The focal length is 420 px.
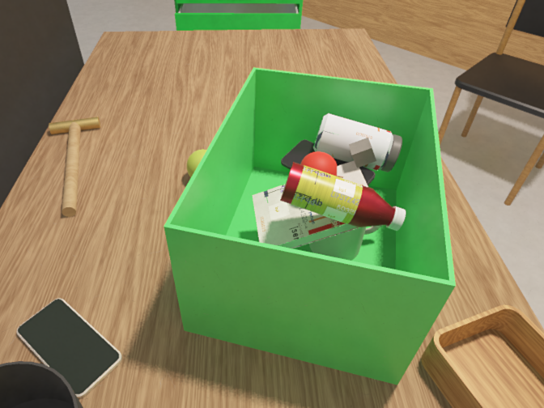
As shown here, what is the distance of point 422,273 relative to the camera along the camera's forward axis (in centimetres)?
52.5

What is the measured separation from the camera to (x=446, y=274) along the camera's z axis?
429 millimetres

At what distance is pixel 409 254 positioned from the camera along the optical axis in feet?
2.025

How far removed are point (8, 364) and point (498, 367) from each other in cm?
61.7

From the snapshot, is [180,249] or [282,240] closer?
[180,249]

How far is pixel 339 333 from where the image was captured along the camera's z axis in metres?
0.513

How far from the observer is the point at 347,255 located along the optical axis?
691 mm

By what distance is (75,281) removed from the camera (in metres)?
0.652

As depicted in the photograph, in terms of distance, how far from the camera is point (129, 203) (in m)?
0.787

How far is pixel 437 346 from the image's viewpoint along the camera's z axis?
0.545 metres

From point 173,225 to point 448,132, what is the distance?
7.342 feet

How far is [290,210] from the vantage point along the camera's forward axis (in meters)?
0.645

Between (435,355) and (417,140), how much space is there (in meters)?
0.347

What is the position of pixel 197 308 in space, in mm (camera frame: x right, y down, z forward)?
(-99, 138, 549)

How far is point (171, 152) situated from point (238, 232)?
28.7 cm

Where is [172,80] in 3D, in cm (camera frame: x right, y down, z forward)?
(-28.1, -34.6, 115.3)

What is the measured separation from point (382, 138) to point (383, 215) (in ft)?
0.578

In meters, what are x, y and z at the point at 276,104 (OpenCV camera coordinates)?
(0.007, -0.183, 0.771)

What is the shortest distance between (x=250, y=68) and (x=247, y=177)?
520 millimetres
